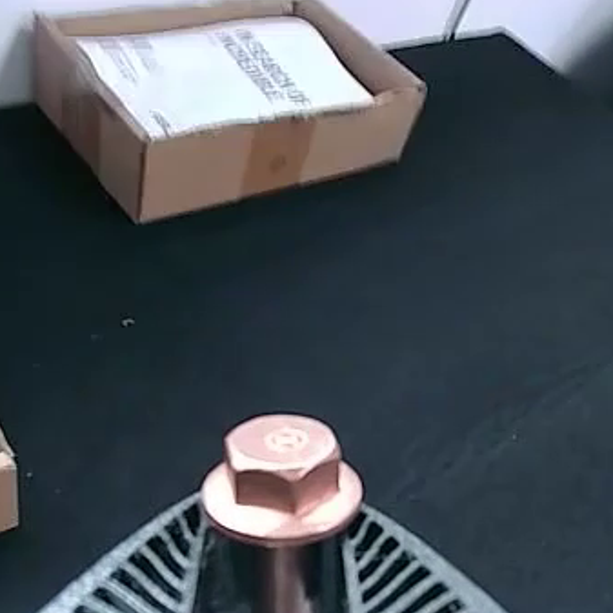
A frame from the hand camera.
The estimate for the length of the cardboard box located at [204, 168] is 191mm.
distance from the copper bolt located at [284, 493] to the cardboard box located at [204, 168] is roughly 300mm
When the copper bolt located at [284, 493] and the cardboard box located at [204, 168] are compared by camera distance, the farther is the cardboard box.
